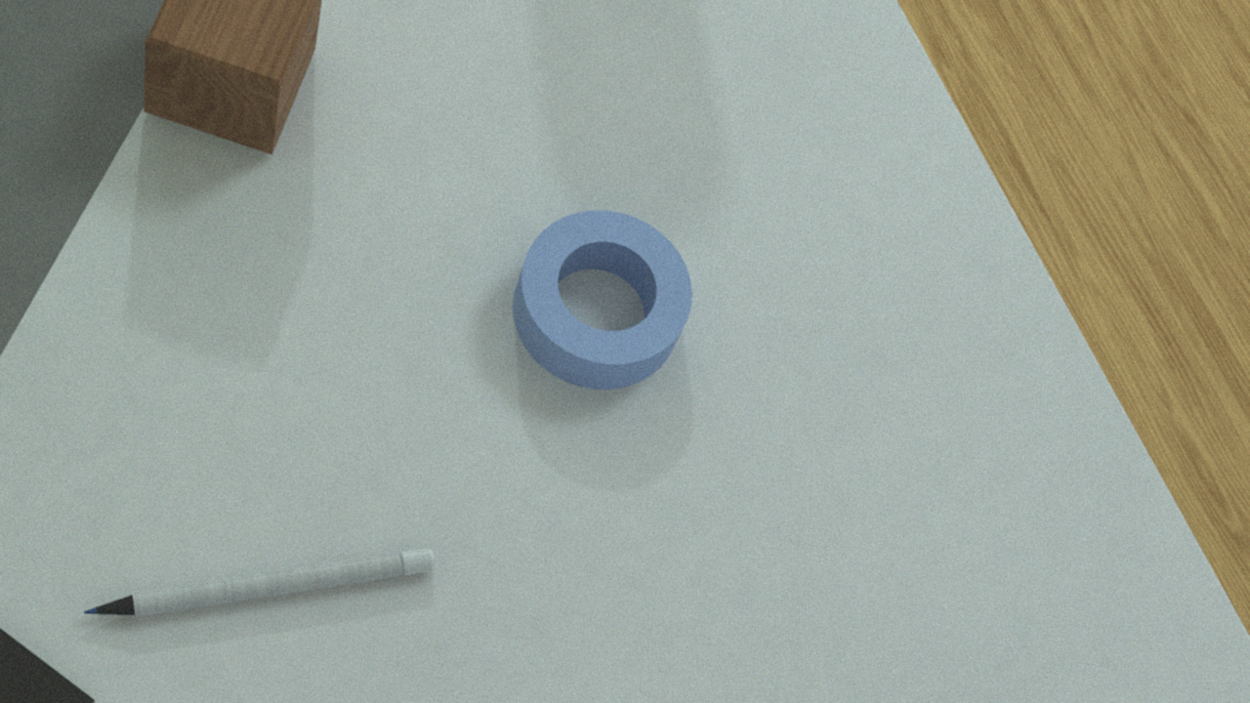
### Estimate how far from the lens the block @ column 229, row 65 is.
695 mm

### Estimate how far from the lens the spot at pixel column 1112, row 58 is.
1748 mm

### Estimate how far from the lens the spot at pixel column 723, row 155 is.
768 mm

